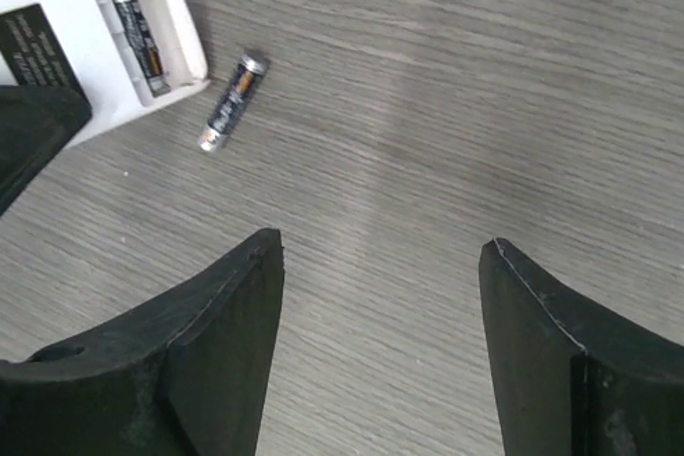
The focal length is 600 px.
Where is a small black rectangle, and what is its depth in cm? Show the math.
Position in the image: (22, 33)
Edge pixels: (9, 68), (59, 44)
Apparent size = sqrt((59 - 9)^2 + (68 - 44)^2) = 55 px
True size ≈ 1.6 cm
Depth = focal length * true size / apparent size = 600 * 1.6 / 55 = 17.5 cm
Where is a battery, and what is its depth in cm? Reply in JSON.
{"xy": [251, 65], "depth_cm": 23.0}
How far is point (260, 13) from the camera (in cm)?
23.1
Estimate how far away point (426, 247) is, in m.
0.221
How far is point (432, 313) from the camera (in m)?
0.224
